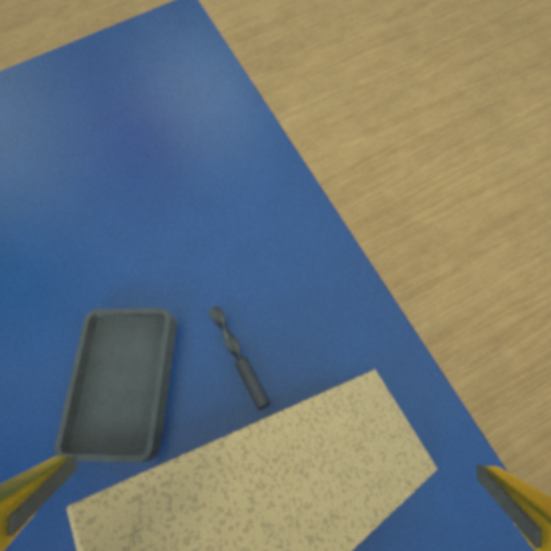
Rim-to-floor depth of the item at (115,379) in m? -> 0.012 m
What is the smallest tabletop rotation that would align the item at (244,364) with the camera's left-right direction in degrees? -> 61°
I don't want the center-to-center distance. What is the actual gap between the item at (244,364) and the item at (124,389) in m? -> 0.031 m
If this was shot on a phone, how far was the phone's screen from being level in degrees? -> 23°
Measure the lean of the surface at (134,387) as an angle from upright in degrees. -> 90°
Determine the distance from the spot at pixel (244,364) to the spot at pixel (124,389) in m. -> 0.100 m
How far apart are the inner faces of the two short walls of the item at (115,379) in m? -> 0.106 m
